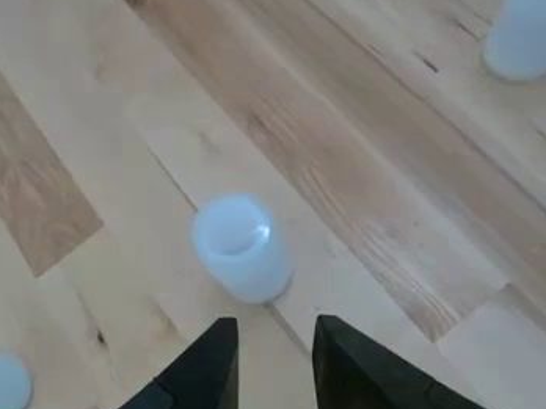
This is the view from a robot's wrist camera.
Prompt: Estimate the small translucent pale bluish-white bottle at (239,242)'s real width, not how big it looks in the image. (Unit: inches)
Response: Close to 1.2 in.

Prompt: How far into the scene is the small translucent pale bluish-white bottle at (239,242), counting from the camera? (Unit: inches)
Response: Looks like 7.4 in.

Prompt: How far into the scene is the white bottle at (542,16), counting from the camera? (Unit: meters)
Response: Around 0.208 m.

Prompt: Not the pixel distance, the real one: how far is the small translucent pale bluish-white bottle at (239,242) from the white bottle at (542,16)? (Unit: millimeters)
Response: approx 157 mm

